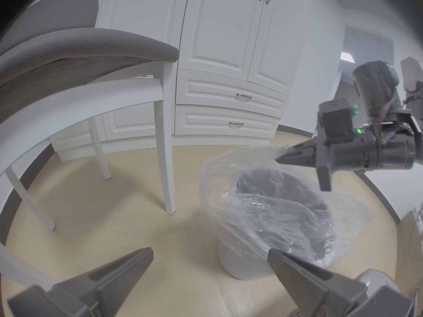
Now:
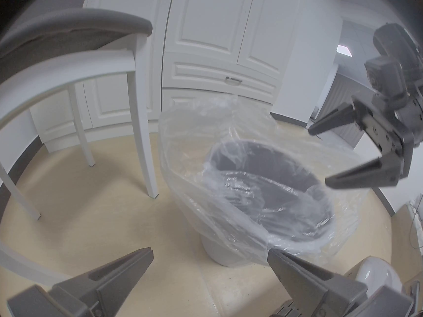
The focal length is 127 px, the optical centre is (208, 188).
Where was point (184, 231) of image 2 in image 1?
[201, 246]
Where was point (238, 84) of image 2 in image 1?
[248, 100]
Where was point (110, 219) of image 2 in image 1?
[130, 234]
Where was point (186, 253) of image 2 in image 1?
[204, 267]
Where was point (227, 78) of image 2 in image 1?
[237, 95]
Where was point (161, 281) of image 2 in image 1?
[180, 293]
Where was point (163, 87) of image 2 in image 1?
[177, 103]
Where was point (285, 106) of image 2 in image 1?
[292, 118]
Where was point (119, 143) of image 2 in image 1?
[134, 156]
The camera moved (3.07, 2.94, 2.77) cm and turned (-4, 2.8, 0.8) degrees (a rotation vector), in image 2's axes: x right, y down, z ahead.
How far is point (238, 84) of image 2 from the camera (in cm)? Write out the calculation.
In image 1: (248, 100)
Lens distortion: too large to triangulate
Estimated depth ≈ 61.7 cm
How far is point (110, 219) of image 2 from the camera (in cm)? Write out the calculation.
In image 1: (130, 234)
Lens distortion: too large to triangulate
Estimated depth ≈ 31.3 cm
